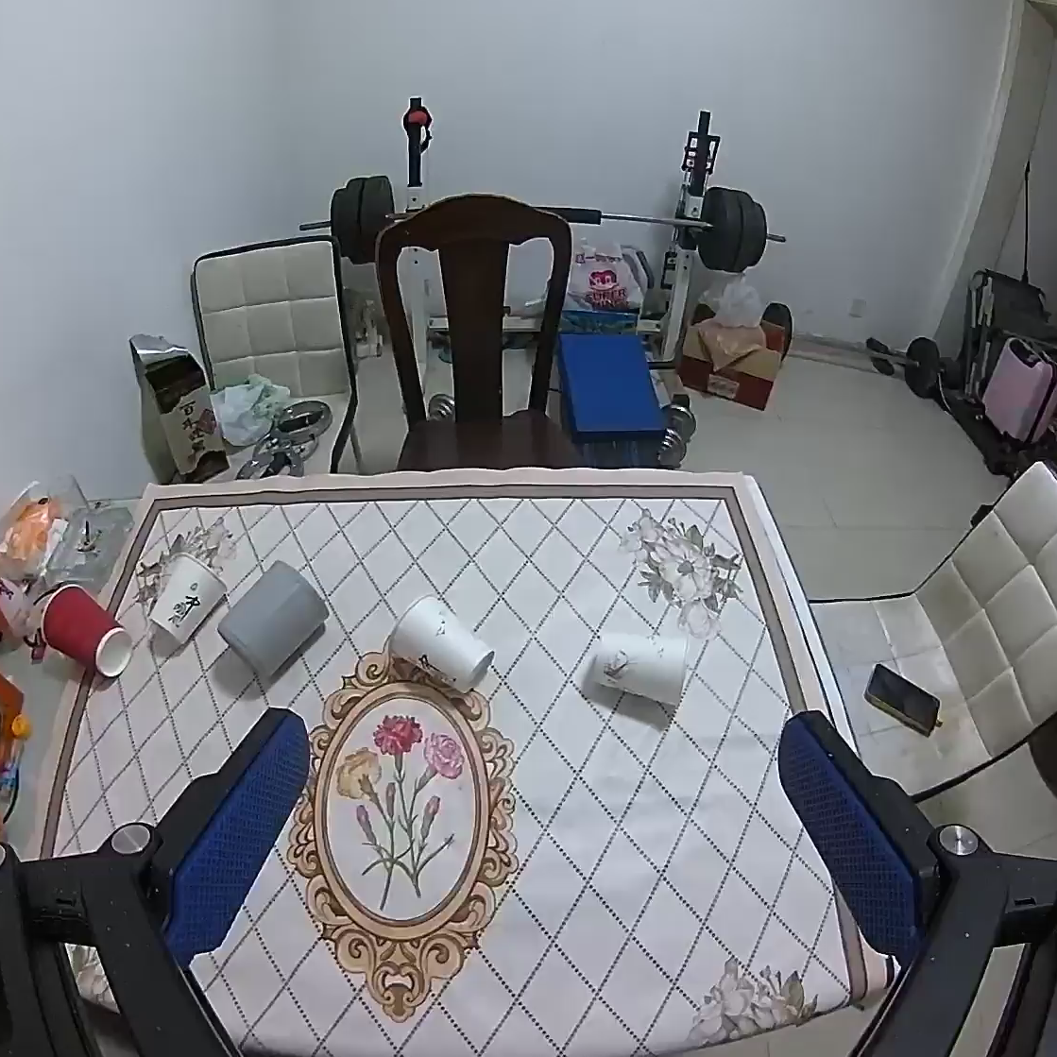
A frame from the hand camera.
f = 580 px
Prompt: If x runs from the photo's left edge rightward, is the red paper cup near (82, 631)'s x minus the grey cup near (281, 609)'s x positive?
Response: No.

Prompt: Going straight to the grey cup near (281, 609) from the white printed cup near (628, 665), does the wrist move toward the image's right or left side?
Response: Left.

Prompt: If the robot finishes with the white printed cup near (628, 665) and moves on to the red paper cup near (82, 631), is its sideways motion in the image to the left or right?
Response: Left.

